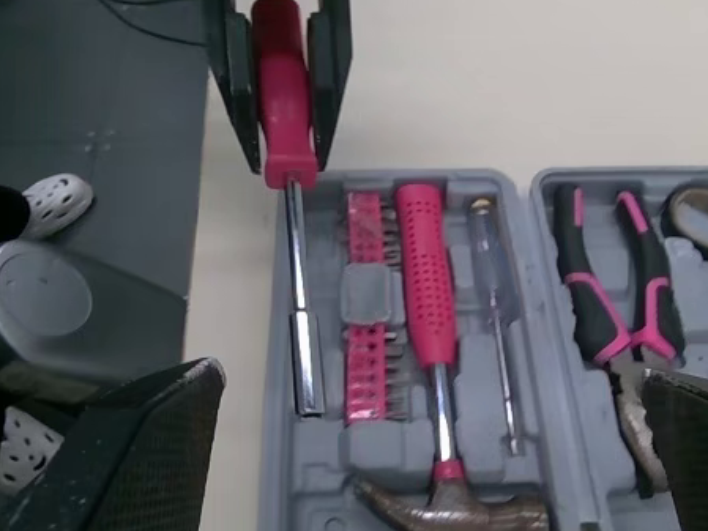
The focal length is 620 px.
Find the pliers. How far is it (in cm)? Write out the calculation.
Position in the image: (606, 344)
Opposite edges: (580, 346), (679, 323)
Size in the image = sqrt((679 - 580)^2 + (346 - 323)^2) = 102 px
Physical size ≈ 4.7 cm
Distance = focal length * physical size / size in the image = 620 * 4.7 / 102 = 28.6 cm
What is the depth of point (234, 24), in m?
0.205
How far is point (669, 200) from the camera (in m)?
0.314
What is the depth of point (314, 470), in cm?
24.8
